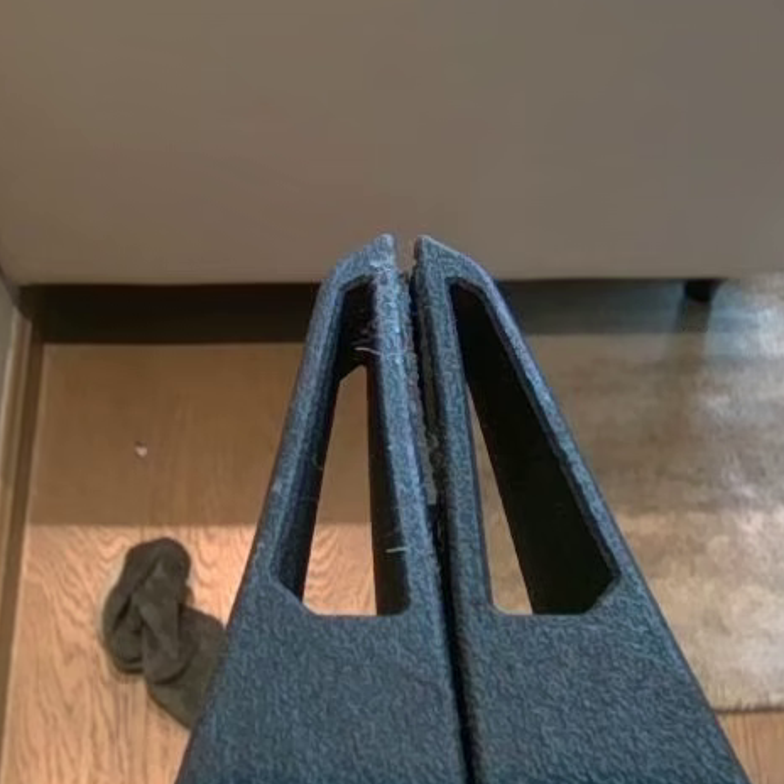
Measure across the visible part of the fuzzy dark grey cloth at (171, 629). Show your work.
Actual span ~ 9.8 cm
Endpoints: (112, 660), (205, 613)
Span in pixels = sqrt((205 - 112)**2 + (660 - 613)**2) = 104 px
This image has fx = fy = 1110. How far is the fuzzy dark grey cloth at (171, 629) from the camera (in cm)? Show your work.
Depth = focal length * actual span / span in pixels = 1110 * 9.8 / 104 = 104.6 cm
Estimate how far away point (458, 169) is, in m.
0.931
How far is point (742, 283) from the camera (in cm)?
126.9
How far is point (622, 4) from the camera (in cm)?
77.3
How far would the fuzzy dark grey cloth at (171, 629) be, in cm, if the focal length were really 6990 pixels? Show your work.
Depth = focal length * actual span / span in pixels = 6990 * 9.8 / 104 = 658.7 cm
